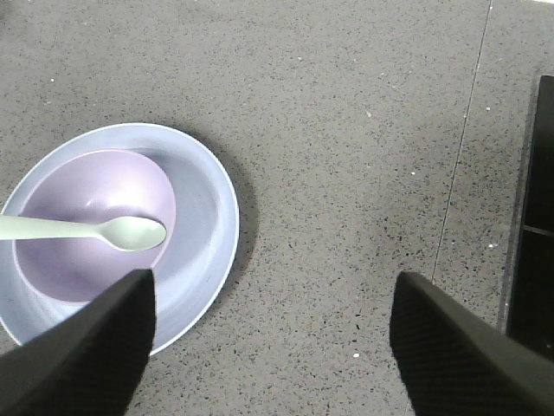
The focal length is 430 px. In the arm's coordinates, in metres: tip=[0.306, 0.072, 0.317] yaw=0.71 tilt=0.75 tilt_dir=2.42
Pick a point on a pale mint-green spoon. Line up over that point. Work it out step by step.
Pale mint-green spoon: pixel (125, 233)
Spot straight below the gripper: (309, 344)
Gap right in the picture ≈ -0.157 m
Gap up in the picture ≈ 0.089 m
Picture right, in the arm's axes = (cos(yaw), sin(yaw)) = (cos(0.71), sin(0.71)) = (0.758, 0.652)
Picture up, in the arm's axes = (-sin(yaw), cos(yaw)) = (-0.652, 0.758)
Move = gap right × picture right + gap up × picture up = -0.157 × (0.758, 0.652) + 0.089 × (-0.652, 0.758) = (-0.177, -0.035) m
New position = tip + move = (0.306, 0.072) + (-0.177, -0.035) = (0.129, 0.037) m
Length of the move = √((-0.177)² + (-0.035)²) = 0.180 m
Lined up already (within 0.02 m)? 0.180 ≥ 0.02, so no
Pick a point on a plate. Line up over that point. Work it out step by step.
Plate: pixel (193, 268)
Spot straight below the gripper: (309, 344)
Gap right in the picture ≈ -0.100 m
Gap up in the picture ≈ 0.062 m
Picture right, in the arm's axes = (cos(yaw), sin(yaw)) = (cos(0.71), sin(0.71)) = (0.758, 0.652)
Picture up, in the arm's axes = (-sin(yaw), cos(yaw)) = (-0.652, 0.758)
Move = gap right × picture right + gap up × picture up = -0.100 × (0.758, 0.652) + 0.062 × (-0.652, 0.758) = (-0.116, -0.018) m
New position = tip + move = (0.306, 0.072) + (-0.116, -0.018) = (0.190, 0.054) m
Length of the move = √((-0.116)² + (-0.018)²) = 0.117 m
Lined up already (within 0.02 m)? 0.117 ≥ 0.02, so no
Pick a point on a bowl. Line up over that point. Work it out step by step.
Bowl: pixel (99, 186)
Spot straight below the gripper: (309, 344)
Gap right in the picture ≈ -0.188 m
Gap up in the picture ≈ 0.134 m
Picture right, in the arm's axes = (cos(yaw), sin(yaw)) = (cos(0.71), sin(0.71)) = (0.758, 0.652)
Picture up, in the arm's axes = (-sin(yaw), cos(yaw)) = (-0.652, 0.758)
Move = gap right × picture right + gap up × picture up = -0.188 × (0.758, 0.652) + 0.134 × (-0.652, 0.758) = (-0.230, -0.021) m
New position = tip + move = (0.306, 0.072) + (-0.230, -0.021) = (0.076, 0.051) m
Length of the move = √((-0.230)² + (-0.021)²) = 0.231 m
Lined up already (within 0.02 m)? 0.231 ≥ 0.02, so no
